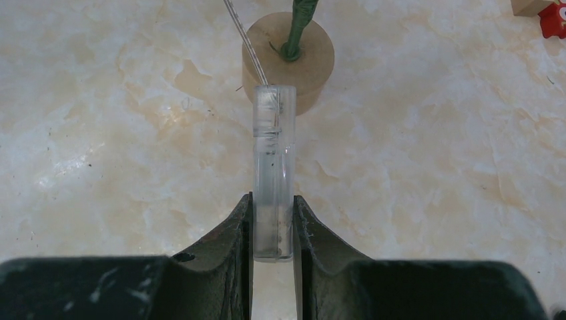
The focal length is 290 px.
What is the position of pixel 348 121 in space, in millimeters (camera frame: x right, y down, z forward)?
(62, -38, 274)

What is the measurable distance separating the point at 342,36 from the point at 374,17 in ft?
0.145

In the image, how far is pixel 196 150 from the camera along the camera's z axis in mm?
250

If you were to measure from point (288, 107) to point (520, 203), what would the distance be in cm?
28.0

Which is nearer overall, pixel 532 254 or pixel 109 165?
pixel 109 165

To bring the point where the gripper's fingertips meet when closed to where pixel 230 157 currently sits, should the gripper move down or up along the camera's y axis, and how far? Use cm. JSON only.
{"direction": "up", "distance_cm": 2.4}

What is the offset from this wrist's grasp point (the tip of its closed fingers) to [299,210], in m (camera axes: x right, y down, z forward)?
(0.011, 0.000, -0.029)

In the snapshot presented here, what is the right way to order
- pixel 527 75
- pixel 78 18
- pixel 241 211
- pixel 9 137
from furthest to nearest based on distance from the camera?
pixel 527 75, pixel 78 18, pixel 9 137, pixel 241 211

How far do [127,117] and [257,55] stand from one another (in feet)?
0.413

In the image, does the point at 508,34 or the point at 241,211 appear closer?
the point at 241,211

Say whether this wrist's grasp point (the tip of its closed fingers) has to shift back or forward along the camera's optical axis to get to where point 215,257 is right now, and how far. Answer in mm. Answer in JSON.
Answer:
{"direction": "back", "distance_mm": 76}

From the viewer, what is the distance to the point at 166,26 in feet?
0.887

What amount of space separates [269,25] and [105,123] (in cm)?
16.1

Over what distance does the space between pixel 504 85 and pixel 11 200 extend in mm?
473

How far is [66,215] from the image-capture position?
0.742 feet

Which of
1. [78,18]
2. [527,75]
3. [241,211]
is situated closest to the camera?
[241,211]

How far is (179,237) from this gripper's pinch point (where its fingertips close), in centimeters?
12.3

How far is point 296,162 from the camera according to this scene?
259 mm

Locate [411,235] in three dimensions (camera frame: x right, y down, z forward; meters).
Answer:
(0.116, 0.066, 0.259)

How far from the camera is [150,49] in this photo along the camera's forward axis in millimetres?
264

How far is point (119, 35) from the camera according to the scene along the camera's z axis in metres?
0.263

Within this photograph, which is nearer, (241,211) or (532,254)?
(241,211)

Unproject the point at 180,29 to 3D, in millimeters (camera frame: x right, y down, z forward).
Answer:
(-97, -126, 272)

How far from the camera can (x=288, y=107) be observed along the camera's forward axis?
5.37 inches

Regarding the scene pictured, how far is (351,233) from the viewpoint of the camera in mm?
252

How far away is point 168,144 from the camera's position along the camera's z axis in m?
0.248

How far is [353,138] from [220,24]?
0.169 meters
